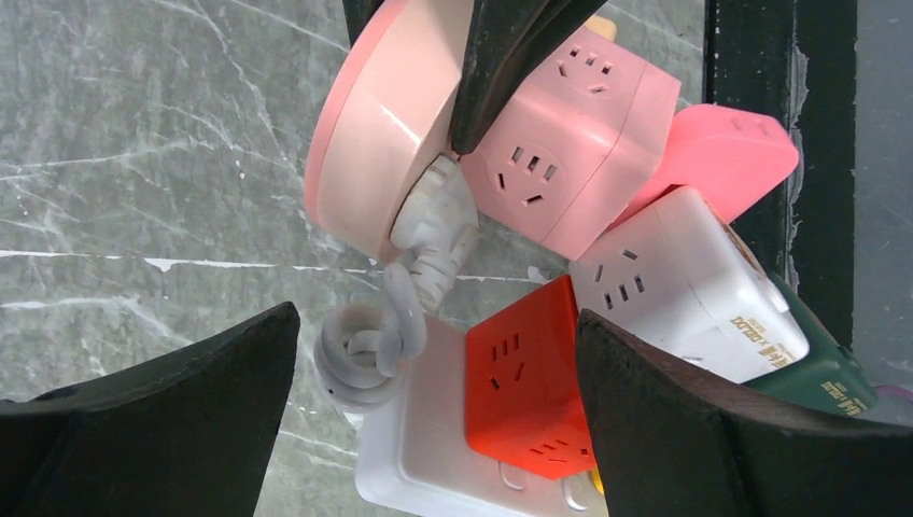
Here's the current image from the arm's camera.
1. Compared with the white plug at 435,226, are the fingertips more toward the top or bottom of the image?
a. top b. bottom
b
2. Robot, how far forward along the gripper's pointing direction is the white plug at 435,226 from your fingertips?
0.014 meters
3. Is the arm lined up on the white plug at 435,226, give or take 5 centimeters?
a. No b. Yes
b
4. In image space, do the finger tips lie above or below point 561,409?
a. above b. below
a
